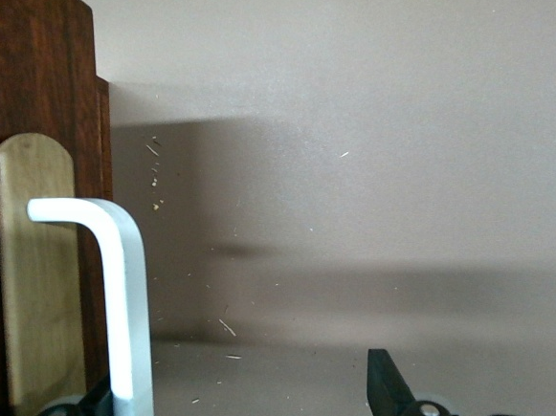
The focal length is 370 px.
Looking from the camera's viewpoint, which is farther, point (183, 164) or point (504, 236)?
point (183, 164)

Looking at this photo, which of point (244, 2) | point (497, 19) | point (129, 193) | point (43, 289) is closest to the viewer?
point (43, 289)

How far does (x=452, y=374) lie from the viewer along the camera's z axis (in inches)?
9.64

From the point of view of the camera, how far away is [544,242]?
232 mm

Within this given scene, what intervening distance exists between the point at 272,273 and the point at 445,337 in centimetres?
12.6

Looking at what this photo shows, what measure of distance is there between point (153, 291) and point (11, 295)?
17.3 centimetres

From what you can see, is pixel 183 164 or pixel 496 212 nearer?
pixel 496 212

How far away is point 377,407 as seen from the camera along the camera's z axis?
13.0 centimetres

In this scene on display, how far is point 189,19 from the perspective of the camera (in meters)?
0.27

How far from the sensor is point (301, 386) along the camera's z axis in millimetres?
265

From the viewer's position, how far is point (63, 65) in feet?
0.49

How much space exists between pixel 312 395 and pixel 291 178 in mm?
158

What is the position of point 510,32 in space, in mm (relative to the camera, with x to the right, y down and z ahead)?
(146, -111, 232)

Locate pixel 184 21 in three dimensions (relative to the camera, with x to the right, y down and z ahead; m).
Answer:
(-0.068, -0.134, 0.271)

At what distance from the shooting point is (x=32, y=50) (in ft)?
0.45

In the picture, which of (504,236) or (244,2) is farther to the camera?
(244,2)

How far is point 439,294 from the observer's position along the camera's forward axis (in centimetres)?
24.5

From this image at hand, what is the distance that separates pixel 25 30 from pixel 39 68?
13 millimetres

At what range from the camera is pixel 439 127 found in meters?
0.24

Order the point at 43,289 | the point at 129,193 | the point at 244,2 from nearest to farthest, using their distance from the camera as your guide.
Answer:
the point at 43,289
the point at 244,2
the point at 129,193

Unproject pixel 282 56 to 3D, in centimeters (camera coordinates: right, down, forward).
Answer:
(0.3, -10.4, 25.9)

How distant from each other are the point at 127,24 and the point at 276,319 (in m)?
0.24

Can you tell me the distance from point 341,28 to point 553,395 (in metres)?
0.28
